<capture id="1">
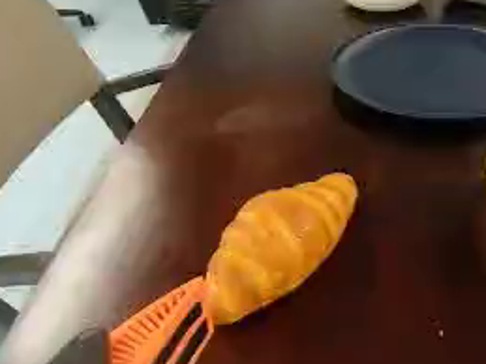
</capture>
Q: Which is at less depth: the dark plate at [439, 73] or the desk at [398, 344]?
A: the desk
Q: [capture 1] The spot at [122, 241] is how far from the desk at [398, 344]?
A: I get 0.223 m.
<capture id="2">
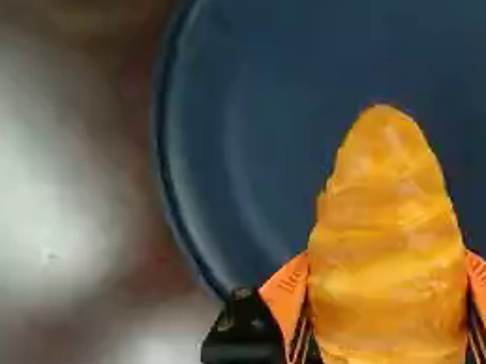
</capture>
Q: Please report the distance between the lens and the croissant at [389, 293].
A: Depth: 0.143 m.
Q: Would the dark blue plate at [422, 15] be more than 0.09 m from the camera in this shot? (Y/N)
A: Y
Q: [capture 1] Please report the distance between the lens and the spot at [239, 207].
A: It's roughly 0.383 m from the lens.
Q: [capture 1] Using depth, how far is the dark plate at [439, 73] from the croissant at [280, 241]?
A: Approximately 0.332 m.
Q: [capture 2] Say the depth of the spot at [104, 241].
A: Its depth is about 0.302 m.
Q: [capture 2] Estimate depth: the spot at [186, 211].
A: Approximately 0.260 m.
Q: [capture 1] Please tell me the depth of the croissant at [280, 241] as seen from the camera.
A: 0.288 m or so.
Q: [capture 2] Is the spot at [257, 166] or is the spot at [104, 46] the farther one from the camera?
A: The spot at [104, 46], by depth.
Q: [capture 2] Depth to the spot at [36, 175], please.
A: 0.317 m.
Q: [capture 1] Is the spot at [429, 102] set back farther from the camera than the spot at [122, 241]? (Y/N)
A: Y
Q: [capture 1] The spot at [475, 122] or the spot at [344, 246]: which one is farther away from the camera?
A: The spot at [475, 122] is the farther one.
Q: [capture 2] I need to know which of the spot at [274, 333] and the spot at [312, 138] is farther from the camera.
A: It's the spot at [312, 138].
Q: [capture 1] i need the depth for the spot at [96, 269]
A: Roughly 0.360 m from the viewpoint.
